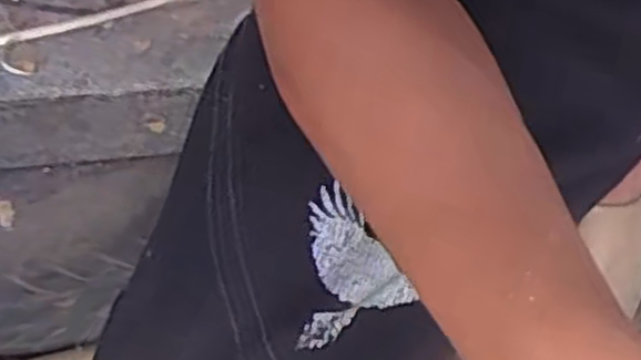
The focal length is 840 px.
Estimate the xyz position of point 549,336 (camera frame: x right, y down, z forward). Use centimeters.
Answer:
(5.6, 3.8, 19.9)

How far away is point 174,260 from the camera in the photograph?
1.286 feet

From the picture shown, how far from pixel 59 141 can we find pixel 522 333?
1.262 feet

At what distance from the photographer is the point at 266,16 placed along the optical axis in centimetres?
33.2

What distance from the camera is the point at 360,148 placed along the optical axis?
0.282m

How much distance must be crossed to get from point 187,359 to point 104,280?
0.758ft

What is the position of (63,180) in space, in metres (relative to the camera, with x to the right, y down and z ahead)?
(-0.154, 0.000, 0.550)

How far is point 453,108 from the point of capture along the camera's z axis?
261mm

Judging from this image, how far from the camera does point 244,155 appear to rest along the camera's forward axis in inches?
15.65

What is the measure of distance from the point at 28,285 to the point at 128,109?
5.76 inches

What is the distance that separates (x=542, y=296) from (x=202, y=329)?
199 mm

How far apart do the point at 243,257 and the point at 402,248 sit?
0.132m

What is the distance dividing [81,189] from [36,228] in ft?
0.113

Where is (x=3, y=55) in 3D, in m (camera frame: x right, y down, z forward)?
(-0.170, -0.068, 0.499)

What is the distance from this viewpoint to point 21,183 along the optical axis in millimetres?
545

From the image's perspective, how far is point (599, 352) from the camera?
19.1cm

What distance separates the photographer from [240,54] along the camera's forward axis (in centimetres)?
43.1

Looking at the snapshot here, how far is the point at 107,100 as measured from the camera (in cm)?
49.5
